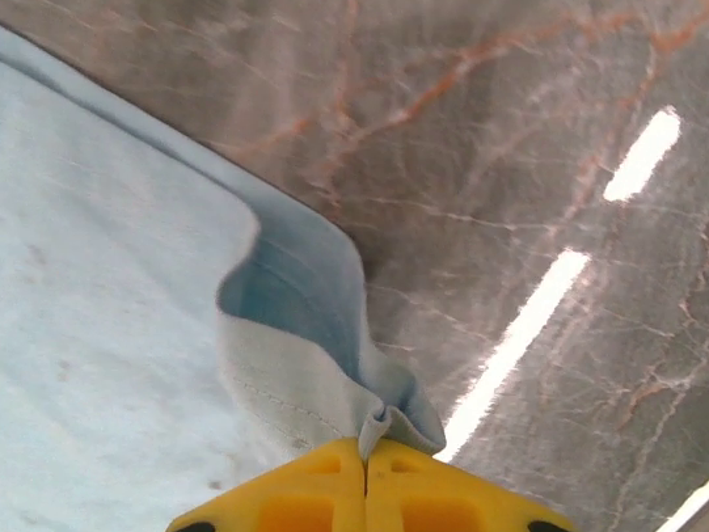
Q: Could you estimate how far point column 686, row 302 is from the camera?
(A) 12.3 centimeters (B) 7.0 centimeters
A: A
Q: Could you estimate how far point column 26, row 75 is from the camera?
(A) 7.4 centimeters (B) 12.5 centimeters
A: B
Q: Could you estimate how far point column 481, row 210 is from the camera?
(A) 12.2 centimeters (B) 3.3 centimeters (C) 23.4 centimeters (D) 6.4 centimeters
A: A
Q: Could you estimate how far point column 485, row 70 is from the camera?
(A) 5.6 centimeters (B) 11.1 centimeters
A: B
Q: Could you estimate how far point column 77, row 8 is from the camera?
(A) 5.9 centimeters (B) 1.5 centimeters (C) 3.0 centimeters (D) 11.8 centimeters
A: D
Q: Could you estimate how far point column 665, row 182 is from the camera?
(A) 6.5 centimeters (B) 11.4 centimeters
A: B
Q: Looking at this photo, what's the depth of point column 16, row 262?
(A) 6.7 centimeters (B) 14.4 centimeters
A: B
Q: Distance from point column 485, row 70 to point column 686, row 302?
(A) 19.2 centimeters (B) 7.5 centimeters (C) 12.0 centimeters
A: B
